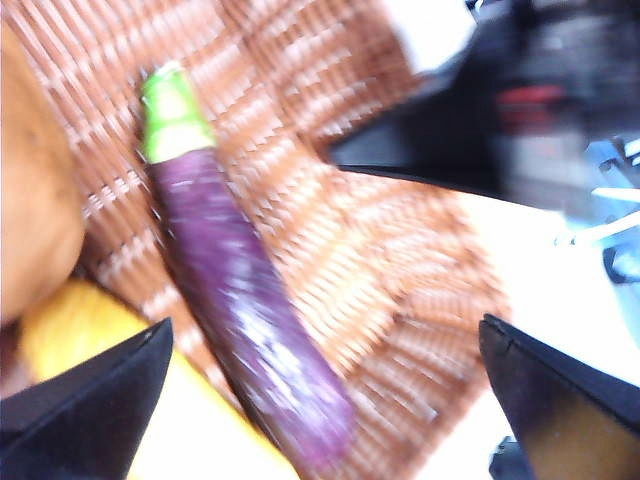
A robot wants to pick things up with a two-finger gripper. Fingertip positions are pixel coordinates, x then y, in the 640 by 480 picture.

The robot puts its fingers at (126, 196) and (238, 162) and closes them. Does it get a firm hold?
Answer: Yes

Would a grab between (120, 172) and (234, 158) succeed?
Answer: Yes

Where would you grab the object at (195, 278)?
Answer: [[136, 237], [255, 198]]

